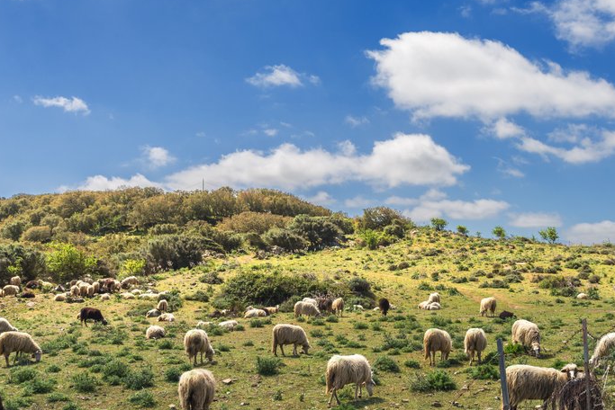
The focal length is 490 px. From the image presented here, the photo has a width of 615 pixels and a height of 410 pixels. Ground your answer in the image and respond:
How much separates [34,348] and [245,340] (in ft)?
32.4

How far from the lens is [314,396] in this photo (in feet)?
50.7

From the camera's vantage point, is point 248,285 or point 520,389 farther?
point 248,285

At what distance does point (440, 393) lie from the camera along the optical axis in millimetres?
15474

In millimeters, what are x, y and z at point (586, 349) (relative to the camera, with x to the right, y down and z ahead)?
(4729, 2464, 8252)

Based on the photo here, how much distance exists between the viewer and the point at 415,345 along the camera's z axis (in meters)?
22.9

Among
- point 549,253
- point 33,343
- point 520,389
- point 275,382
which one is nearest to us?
point 520,389

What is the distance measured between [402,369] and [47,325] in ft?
81.5

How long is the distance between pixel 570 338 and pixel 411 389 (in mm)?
10550

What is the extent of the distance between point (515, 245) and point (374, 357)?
6040 centimetres

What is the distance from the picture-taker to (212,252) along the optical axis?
248 ft

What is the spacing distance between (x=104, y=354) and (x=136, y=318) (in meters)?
12.2

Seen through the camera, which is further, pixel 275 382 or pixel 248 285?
pixel 248 285

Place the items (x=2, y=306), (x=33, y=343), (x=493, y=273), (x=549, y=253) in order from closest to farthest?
(x=33, y=343), (x=2, y=306), (x=493, y=273), (x=549, y=253)

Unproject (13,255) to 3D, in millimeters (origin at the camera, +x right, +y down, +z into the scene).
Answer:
(-31247, 5489, 51473)

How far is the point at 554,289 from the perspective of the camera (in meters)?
43.6

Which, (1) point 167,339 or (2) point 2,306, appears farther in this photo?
(2) point 2,306

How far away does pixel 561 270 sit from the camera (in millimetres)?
52000

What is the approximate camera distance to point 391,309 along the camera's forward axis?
36.4 m

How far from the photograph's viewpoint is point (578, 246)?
71250mm

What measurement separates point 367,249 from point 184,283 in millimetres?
36259

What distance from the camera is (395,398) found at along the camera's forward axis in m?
15.1

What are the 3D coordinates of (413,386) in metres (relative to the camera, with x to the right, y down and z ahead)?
(3.49, 6.00, 15.89)
